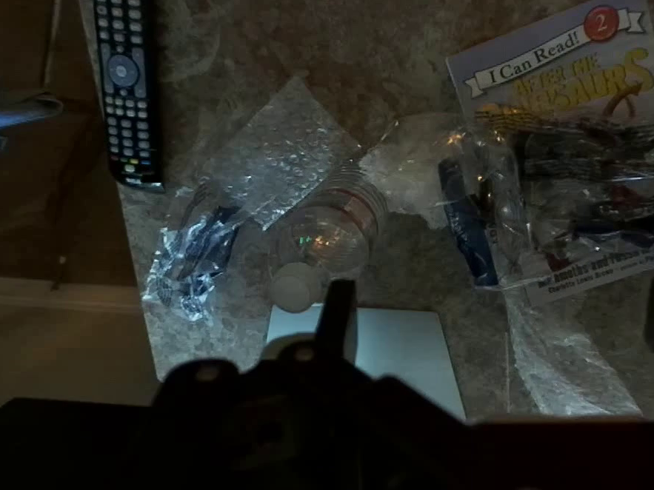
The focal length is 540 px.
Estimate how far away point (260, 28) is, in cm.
45.7
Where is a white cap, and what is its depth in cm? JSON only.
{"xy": [296, 291], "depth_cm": 31.3}
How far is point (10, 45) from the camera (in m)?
1.067
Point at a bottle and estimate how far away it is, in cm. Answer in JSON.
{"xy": [326, 233], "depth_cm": 34.8}
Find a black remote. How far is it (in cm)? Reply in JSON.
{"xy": [135, 135], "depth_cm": 48.2}
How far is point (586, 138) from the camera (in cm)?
42.1
